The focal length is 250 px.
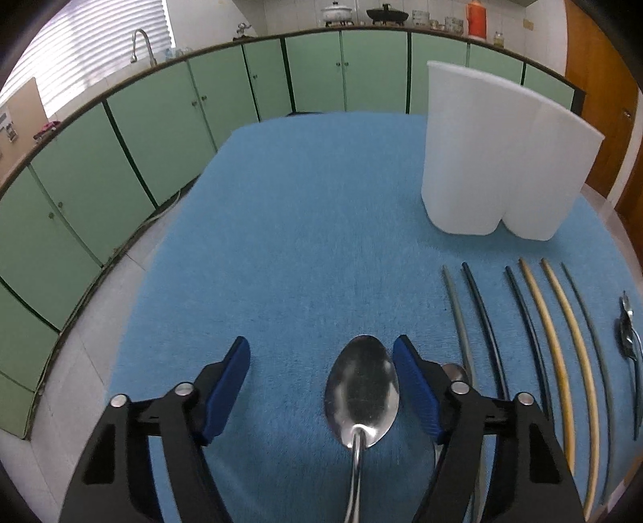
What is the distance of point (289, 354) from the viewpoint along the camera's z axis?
0.128 m

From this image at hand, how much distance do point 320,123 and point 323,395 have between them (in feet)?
1.142

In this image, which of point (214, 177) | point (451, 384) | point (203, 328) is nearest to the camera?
point (451, 384)

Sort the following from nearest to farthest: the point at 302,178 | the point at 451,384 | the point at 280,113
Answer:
the point at 451,384
the point at 302,178
the point at 280,113

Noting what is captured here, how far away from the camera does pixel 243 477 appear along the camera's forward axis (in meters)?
0.088

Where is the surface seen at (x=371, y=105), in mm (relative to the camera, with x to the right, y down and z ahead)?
(353, -1190, 1420)

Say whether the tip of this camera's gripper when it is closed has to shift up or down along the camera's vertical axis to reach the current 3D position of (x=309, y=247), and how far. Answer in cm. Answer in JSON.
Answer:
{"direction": "up", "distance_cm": 5.4}

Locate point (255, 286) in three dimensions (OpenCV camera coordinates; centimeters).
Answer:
(-4.3, 0.8, 15.7)

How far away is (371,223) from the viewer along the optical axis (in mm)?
181

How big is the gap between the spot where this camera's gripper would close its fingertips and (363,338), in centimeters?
2.7

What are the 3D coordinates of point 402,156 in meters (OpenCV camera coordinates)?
(0.089, -0.131, 0.241)

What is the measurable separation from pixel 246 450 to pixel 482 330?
147 mm

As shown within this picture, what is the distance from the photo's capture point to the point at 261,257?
17.1 cm

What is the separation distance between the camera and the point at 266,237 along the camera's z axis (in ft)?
0.600

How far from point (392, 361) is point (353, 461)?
0.051 meters

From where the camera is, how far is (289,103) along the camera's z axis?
5.360 ft

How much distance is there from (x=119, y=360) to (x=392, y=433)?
0.617 ft

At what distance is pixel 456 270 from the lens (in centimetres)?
14.8

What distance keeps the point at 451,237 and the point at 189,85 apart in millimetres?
1421

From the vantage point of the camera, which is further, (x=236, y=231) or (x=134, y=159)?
(x=134, y=159)

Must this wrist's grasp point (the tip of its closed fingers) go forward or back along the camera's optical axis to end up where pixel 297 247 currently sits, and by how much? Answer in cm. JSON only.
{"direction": "forward", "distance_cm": 4.2}

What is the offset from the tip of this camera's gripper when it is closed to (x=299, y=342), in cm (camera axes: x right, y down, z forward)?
(-1.2, 0.2, 0.1)

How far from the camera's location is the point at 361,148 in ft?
0.838

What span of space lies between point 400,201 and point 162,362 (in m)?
0.216

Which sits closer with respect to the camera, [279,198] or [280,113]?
[279,198]

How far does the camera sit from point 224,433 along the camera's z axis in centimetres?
10.3

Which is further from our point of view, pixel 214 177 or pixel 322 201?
pixel 214 177
